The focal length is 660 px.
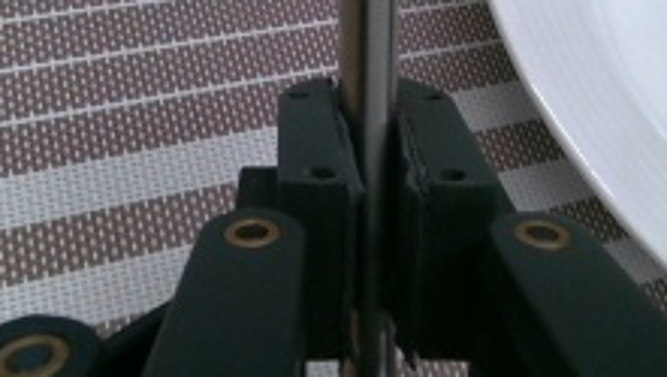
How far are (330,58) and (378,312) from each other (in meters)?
0.082

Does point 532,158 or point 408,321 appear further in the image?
point 532,158

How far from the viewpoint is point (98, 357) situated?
6.1 centimetres

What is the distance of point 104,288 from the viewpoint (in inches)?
5.14

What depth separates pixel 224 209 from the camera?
0.461ft

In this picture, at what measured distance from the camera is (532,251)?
7.3 centimetres

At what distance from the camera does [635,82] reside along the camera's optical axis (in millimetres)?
166

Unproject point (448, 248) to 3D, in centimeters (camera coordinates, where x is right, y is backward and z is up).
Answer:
(1.4, -8.0, -0.7)

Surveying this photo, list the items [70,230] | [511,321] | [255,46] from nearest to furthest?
[511,321], [70,230], [255,46]

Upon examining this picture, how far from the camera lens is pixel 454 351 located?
0.085 m

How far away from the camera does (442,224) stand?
0.260ft

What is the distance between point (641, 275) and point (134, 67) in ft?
0.418

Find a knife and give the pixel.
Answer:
[369,10]

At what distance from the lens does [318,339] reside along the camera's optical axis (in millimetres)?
84

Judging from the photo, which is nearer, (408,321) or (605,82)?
(408,321)

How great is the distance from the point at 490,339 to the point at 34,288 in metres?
0.091

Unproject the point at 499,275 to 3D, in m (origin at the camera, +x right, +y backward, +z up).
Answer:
(0.018, -0.073, -0.010)

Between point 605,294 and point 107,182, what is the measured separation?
10.3cm
